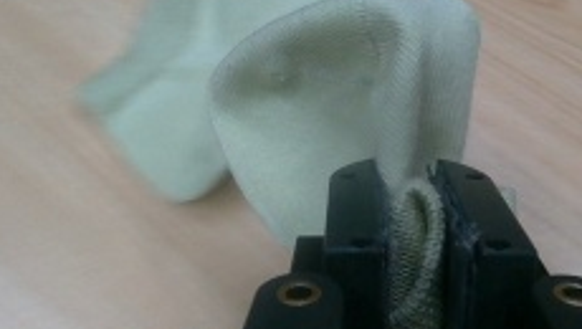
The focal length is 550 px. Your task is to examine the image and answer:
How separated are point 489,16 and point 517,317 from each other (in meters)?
0.165

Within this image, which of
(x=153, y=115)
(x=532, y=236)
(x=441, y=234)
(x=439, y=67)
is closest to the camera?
(x=441, y=234)

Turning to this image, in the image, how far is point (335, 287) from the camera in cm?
7.2

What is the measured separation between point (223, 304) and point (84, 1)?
0.133m

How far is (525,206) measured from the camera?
17.2cm

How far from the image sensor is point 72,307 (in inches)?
6.62

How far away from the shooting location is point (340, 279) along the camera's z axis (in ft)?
0.253

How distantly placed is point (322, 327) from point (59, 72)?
175 millimetres

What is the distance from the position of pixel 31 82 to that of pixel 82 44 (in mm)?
22

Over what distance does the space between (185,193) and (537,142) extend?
120 mm

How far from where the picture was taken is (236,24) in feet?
0.650

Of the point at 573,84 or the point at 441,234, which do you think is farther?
the point at 573,84

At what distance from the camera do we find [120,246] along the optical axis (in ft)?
0.577

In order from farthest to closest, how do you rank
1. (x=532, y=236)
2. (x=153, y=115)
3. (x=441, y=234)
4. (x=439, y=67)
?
1. (x=153, y=115)
2. (x=532, y=236)
3. (x=439, y=67)
4. (x=441, y=234)

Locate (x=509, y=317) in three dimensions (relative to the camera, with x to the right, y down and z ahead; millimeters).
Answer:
(30, 21, 72)

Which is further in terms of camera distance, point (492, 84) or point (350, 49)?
point (492, 84)

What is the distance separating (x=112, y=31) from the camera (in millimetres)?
215

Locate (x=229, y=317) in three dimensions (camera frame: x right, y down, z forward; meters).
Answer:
(-0.018, 0.045, 0.163)

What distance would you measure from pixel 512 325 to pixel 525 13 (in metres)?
0.170

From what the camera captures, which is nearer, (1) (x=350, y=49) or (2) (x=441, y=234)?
(2) (x=441, y=234)

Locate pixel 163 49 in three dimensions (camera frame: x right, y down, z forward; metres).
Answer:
(-0.043, -0.040, 0.197)

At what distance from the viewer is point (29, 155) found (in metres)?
0.193

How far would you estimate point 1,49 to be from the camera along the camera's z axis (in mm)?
214
